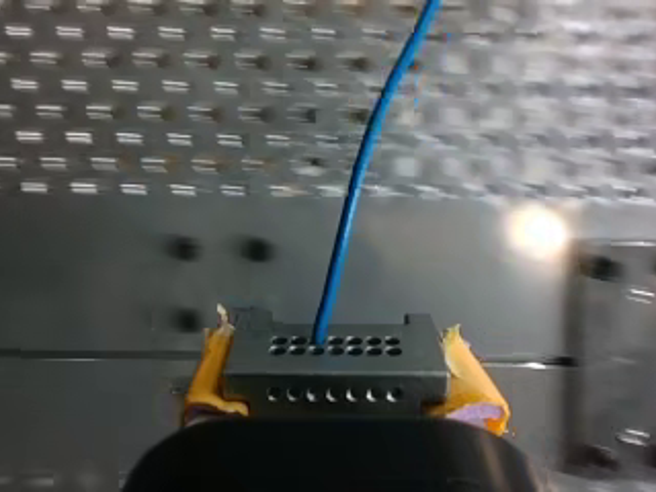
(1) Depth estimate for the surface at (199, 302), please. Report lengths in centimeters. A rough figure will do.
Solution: 26 cm
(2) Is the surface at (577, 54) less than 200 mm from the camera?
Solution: no
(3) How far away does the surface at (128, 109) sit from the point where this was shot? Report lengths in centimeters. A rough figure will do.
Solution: 25 cm
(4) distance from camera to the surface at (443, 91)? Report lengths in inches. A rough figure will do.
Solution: 10 in
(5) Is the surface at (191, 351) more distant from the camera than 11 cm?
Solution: yes
